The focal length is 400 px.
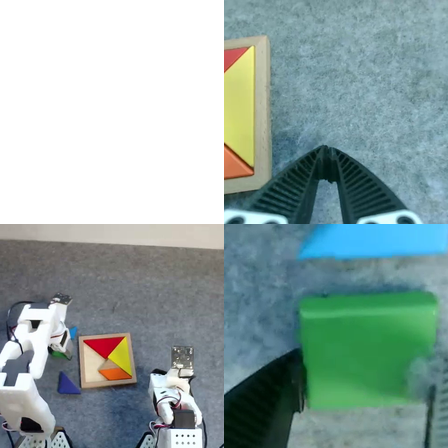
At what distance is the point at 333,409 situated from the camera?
13.2cm

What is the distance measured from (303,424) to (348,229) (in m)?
0.073

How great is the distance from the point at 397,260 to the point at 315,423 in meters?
0.064

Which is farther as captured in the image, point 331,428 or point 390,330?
point 331,428

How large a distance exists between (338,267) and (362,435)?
6.4 cm

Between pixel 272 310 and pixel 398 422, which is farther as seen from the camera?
pixel 398 422

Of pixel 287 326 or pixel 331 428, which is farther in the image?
pixel 331 428

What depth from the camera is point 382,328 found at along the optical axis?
0.339ft

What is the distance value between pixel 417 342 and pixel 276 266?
42 mm

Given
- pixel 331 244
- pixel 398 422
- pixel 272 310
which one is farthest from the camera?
pixel 398 422

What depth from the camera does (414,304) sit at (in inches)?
3.96

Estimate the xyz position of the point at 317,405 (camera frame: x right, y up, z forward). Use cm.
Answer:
(-0.5, -2.0, 11.8)

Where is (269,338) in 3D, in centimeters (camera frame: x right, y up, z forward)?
(-1.9, -0.1, 11.6)

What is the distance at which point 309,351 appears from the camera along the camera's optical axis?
10.7 centimetres

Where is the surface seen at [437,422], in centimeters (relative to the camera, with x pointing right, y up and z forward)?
(2.3, -1.9, 9.3)

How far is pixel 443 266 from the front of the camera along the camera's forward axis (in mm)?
103

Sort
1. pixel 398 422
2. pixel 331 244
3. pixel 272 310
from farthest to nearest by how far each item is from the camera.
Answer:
1. pixel 398 422
2. pixel 272 310
3. pixel 331 244

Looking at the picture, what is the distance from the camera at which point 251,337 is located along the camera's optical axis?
0.377 ft

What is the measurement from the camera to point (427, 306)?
10.0 centimetres

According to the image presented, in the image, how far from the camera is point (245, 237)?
97 mm

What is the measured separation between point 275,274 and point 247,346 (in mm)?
26

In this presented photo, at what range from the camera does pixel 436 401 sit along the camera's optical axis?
0.099 metres

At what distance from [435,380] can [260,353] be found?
0.050m
